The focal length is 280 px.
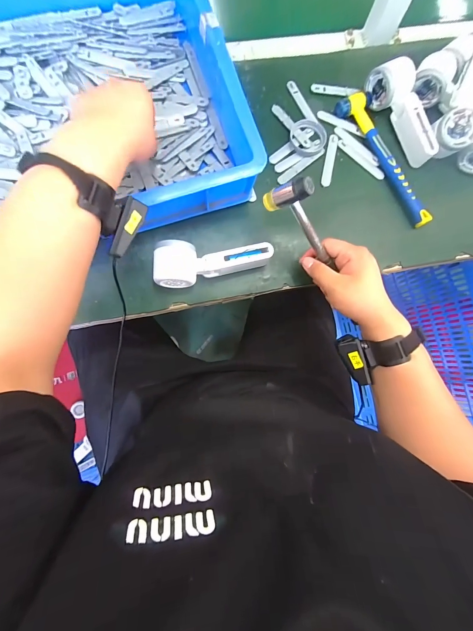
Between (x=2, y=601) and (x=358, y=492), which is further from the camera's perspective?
(x=358, y=492)

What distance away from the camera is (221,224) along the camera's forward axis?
1.482ft

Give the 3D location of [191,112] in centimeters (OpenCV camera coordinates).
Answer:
(-7.0, -31.9, 44.7)

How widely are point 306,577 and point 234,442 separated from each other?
0.457 feet

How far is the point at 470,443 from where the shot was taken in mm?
353

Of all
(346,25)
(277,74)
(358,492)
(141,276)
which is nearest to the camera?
(358,492)

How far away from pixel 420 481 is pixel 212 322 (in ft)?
3.070

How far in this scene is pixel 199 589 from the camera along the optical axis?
0.174m

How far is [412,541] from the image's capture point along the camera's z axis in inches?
8.29

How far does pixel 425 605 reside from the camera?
17.4 cm

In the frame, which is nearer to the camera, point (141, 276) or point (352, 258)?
point (352, 258)

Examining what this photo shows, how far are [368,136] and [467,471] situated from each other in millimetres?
502

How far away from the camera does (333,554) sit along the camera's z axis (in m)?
0.202

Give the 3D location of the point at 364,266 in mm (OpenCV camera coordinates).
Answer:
(162, -62, 360)

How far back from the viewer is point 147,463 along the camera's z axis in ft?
0.883

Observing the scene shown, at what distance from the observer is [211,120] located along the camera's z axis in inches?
18.18

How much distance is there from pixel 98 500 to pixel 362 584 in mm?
196

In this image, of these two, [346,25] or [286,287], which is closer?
[286,287]

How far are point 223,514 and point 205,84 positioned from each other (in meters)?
0.578

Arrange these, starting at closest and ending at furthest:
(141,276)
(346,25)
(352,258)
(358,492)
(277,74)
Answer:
(358,492) < (352,258) < (141,276) < (277,74) < (346,25)

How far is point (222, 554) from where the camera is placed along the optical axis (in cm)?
19.7

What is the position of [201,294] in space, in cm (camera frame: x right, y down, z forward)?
(-5.4, -3.2, 43.5)

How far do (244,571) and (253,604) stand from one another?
19 mm
